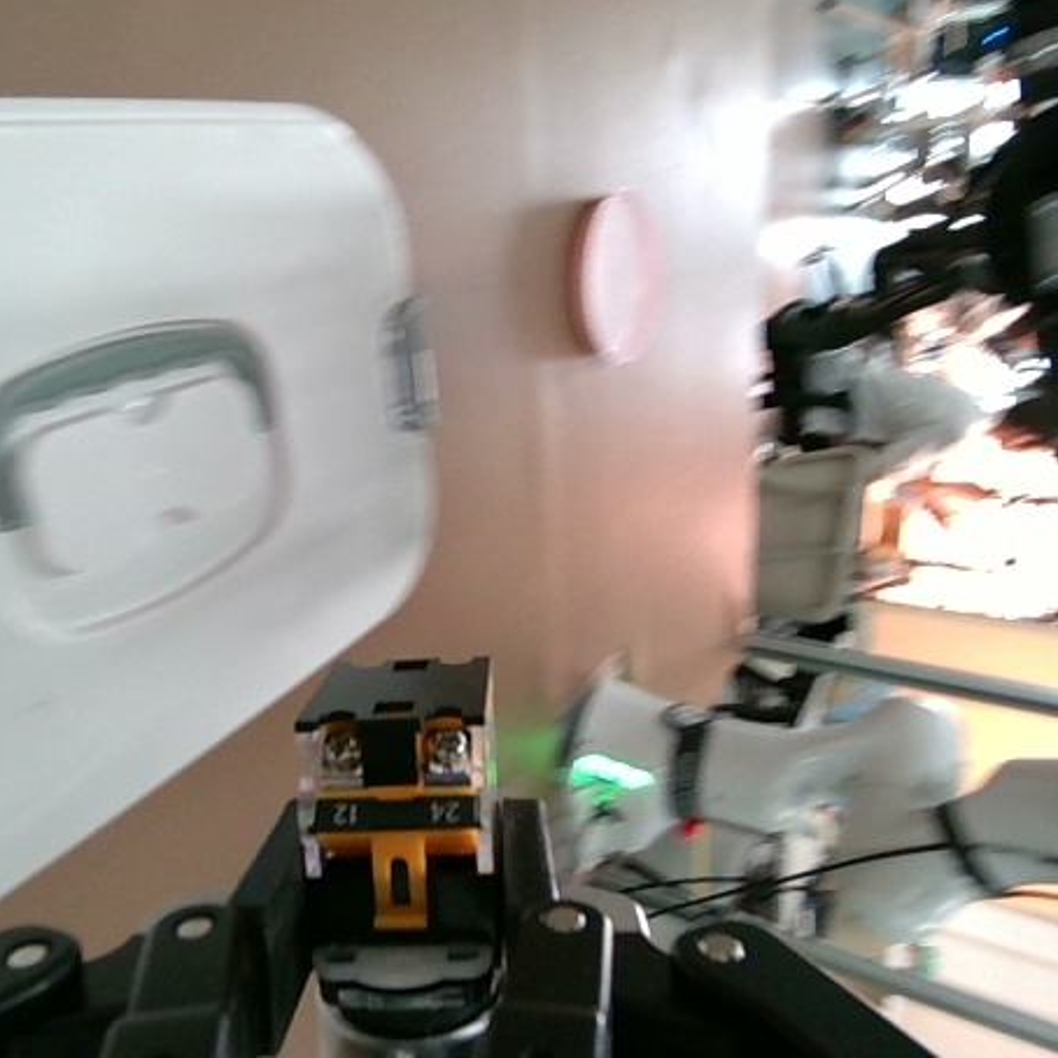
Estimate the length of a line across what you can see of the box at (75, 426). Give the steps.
Actual span ~ 24.3 cm
Endpoints: (75, 101), (75, 844)
Span in the image = 844 - 101 = 743 px
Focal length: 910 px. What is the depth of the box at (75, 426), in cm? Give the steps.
Distance from the camera = focal length * actual span / span in the image = 910 * 24.3 / 743 = 29.8 cm
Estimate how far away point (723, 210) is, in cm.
131.1
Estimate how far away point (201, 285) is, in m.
0.329
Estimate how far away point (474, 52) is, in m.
0.723
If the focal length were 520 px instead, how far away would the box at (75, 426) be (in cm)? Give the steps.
Distance from the camera = focal length * actual span / span in the image = 520 * 24.3 / 743 = 17.0 cm
